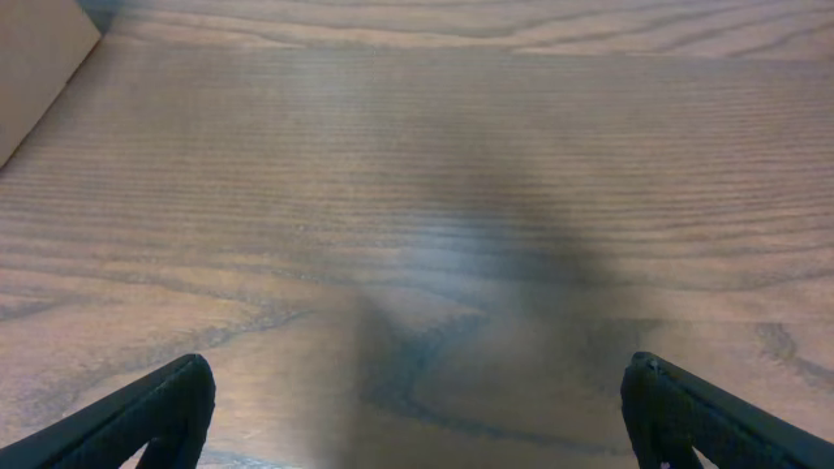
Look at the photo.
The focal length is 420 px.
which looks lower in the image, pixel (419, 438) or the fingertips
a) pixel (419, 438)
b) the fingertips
a) pixel (419, 438)
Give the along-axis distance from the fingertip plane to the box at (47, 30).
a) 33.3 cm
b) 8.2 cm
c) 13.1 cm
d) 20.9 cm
d) 20.9 cm
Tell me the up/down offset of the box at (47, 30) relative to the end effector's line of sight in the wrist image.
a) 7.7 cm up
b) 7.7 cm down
a) 7.7 cm up
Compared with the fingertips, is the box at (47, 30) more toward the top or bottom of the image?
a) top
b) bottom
a) top
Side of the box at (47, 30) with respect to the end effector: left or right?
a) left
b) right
a) left
